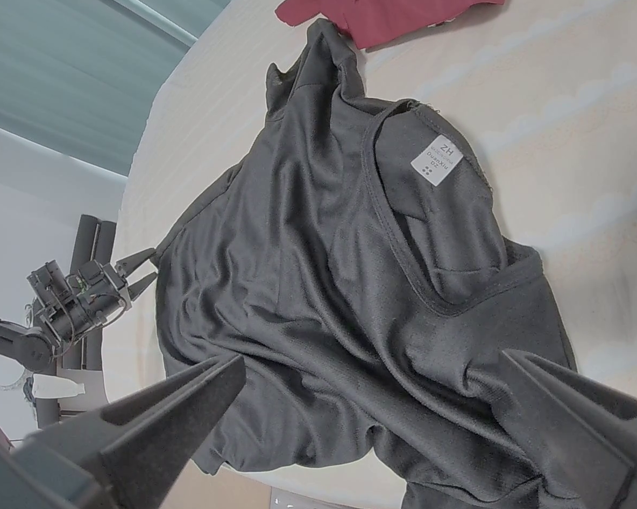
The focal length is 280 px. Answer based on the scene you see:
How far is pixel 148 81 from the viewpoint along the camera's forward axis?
1.48 m

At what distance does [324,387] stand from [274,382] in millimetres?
55

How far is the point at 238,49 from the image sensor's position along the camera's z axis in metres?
0.55

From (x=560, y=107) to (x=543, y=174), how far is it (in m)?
0.05

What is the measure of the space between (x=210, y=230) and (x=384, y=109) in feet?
0.95

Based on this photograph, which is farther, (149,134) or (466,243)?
(149,134)

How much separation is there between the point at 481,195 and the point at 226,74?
2.033 ft

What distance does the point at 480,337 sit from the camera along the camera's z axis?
13.4 centimetres

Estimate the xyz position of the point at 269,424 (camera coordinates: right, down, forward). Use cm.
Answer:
(-4.8, 15.5, 23.9)

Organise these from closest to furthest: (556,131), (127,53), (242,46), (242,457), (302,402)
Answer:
(556,131) → (302,402) → (242,457) → (242,46) → (127,53)

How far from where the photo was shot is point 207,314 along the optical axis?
13.06 inches

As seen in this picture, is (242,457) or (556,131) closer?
(556,131)

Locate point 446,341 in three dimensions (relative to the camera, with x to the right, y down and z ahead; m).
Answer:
(0.071, 0.051, 0.145)

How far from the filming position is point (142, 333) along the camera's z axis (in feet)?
1.79

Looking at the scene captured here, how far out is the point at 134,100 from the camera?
5.240 ft

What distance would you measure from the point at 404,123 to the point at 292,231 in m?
0.13

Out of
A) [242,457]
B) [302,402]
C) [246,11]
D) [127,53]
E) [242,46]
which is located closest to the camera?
[302,402]

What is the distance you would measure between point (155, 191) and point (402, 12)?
708 mm

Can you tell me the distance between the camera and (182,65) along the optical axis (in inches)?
40.07

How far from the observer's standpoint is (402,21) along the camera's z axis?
0.19 m

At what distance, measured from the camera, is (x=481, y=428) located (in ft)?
0.39

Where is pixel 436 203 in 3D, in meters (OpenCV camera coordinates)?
(0.069, -0.029, 0.153)

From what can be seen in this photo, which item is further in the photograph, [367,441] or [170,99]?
[170,99]
